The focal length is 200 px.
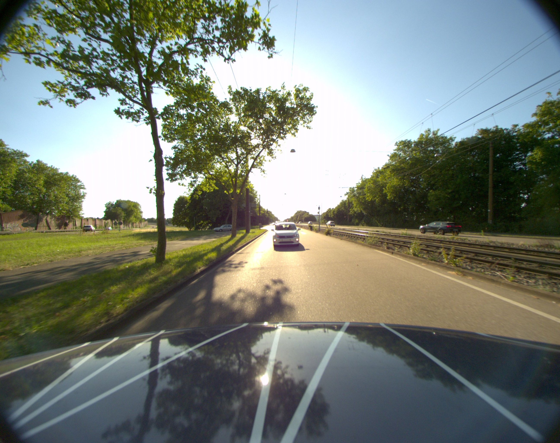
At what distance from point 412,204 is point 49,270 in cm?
4762

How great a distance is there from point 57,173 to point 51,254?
61.6m

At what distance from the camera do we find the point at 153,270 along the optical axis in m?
6.24

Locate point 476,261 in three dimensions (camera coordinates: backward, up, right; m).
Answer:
(-7.65, -1.47, 7.58)

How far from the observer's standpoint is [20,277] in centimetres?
642

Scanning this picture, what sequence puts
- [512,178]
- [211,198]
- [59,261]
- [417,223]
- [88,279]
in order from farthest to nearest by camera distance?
1. [211,198]
2. [417,223]
3. [512,178]
4. [59,261]
5. [88,279]

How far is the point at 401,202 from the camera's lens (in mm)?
40949

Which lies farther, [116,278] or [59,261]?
[59,261]

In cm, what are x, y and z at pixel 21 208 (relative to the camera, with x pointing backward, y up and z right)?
(-4205, 331, -5540)

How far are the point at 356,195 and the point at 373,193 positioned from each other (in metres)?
11.5

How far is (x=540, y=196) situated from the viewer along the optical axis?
20.2 meters

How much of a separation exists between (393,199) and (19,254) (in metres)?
52.2

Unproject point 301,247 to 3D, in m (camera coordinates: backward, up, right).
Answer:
(-12.02, -1.47, 1.23)

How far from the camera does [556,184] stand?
18557 millimetres

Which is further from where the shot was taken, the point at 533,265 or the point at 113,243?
the point at 113,243

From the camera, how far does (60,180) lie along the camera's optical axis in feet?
163

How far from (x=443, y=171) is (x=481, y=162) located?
13.8 ft

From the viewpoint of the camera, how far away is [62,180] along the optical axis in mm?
50066

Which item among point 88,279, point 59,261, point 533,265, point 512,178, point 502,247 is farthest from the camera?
point 512,178

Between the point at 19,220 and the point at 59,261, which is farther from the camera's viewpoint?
the point at 19,220

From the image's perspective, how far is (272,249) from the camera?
12.1 meters

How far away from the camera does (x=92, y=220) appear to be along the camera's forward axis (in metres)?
73.6

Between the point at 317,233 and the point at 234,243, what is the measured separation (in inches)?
478
